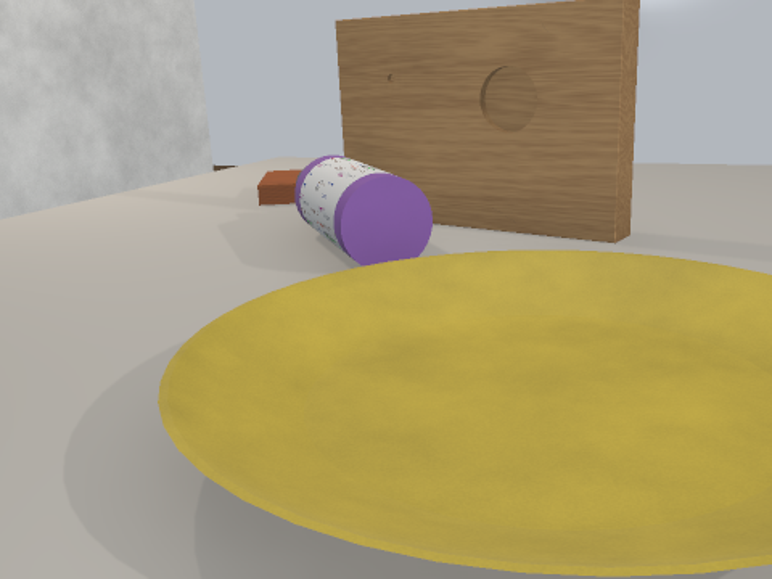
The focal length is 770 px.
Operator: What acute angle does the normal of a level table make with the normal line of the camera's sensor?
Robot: 73°
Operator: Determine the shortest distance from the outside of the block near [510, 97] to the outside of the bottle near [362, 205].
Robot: 1.2cm
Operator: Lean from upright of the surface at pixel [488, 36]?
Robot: 0°
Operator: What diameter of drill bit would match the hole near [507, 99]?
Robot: 4.2cm
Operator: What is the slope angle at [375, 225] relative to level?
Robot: 90°
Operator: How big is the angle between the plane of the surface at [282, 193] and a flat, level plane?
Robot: 90°
